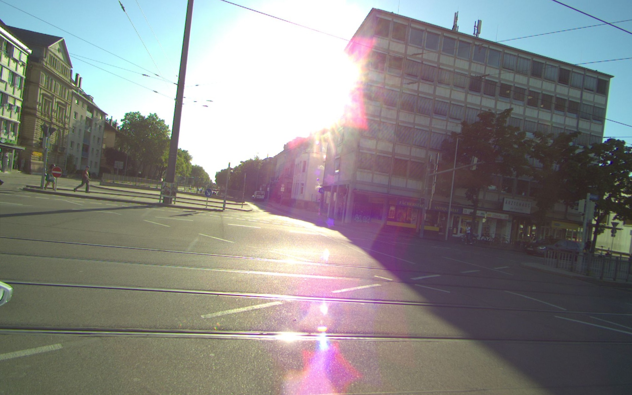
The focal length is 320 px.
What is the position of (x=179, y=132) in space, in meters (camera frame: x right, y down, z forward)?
(-8.53, -4.44, 20.15)

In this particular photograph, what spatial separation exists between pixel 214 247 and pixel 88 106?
267ft

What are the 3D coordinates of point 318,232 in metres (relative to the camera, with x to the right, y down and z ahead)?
(0.03, 1.39, 18.15)

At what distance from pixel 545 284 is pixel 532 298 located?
10.9ft

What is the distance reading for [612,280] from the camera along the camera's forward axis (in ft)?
43.5

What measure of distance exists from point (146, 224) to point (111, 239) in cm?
332

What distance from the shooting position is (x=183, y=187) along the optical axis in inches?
1709

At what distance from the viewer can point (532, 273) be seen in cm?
1232

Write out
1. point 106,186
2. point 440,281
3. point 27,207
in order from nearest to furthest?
point 440,281 < point 27,207 < point 106,186

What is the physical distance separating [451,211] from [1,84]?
177 feet

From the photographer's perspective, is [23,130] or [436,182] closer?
[436,182]

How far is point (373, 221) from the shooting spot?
33904mm

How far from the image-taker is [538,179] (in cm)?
2982

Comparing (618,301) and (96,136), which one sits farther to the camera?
(96,136)

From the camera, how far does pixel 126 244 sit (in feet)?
25.7

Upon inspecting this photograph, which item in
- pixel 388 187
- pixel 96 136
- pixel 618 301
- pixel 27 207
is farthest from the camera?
pixel 96 136

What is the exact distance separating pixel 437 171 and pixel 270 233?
21.3 metres

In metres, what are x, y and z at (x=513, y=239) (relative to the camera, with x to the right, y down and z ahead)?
(21.41, 3.48, 35.41)

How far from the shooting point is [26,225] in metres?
8.46

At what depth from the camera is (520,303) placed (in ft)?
23.1

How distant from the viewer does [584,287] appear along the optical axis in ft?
34.8

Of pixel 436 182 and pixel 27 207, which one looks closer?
pixel 27 207

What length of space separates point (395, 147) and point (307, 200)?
82.9ft
